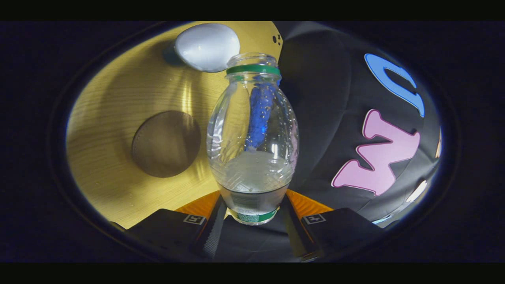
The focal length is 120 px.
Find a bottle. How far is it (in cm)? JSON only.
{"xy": [253, 124], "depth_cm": 7.1}
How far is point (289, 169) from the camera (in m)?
0.088
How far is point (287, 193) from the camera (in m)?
0.128
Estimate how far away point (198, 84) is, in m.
0.128
